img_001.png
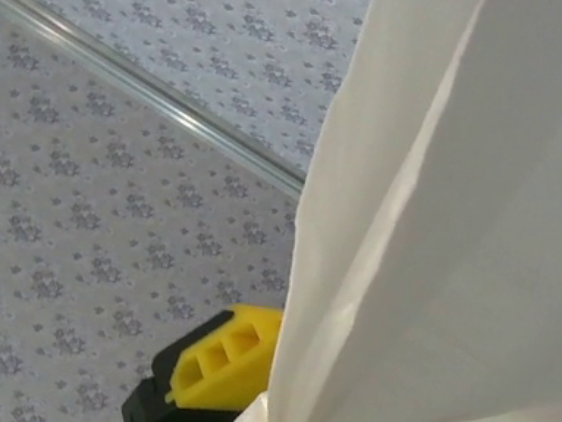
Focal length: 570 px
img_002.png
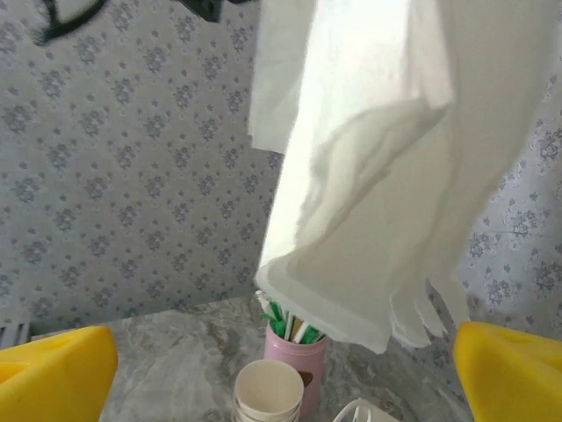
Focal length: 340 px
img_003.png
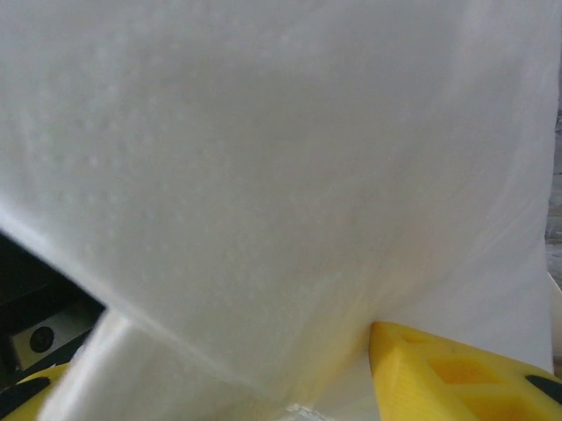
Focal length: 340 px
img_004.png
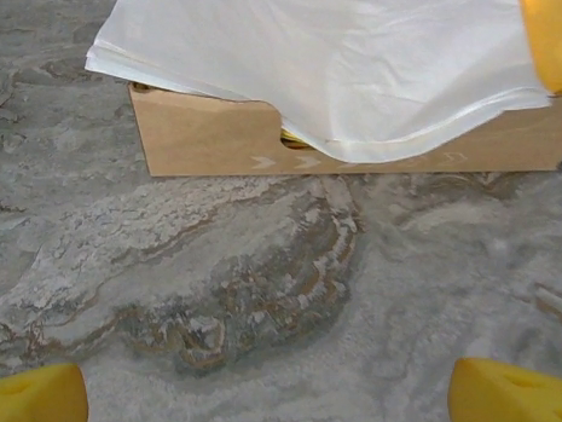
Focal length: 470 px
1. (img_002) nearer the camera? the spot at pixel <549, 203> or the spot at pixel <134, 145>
spot at pixel <549, 203>
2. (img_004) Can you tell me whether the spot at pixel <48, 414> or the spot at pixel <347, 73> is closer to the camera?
spot at pixel <48, 414>
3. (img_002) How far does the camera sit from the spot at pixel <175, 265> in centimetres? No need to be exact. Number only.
84
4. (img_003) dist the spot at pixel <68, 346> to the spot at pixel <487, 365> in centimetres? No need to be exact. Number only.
10
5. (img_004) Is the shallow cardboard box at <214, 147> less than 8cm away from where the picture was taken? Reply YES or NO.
NO
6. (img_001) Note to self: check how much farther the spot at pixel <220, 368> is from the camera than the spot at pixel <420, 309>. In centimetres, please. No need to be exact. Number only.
12
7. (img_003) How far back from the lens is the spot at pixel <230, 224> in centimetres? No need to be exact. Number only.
7
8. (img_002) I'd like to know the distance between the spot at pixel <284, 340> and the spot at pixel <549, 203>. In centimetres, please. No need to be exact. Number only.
46
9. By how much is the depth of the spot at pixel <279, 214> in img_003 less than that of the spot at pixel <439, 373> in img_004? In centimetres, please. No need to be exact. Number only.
11
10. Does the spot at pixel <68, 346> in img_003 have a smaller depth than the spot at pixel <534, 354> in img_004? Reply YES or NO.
YES
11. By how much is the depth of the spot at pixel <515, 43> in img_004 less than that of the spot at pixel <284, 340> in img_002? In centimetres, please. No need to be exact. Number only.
30
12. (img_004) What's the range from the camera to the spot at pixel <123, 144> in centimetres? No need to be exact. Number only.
25
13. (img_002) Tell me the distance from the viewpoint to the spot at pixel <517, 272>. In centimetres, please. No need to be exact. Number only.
57
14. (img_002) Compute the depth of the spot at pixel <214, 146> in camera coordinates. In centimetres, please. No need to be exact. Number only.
79
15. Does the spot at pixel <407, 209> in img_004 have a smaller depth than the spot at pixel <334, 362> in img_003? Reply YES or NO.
NO
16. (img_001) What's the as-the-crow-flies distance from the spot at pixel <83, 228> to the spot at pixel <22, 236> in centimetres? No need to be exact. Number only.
8
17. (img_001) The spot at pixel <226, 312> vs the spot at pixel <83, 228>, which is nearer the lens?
spot at pixel <226, 312>
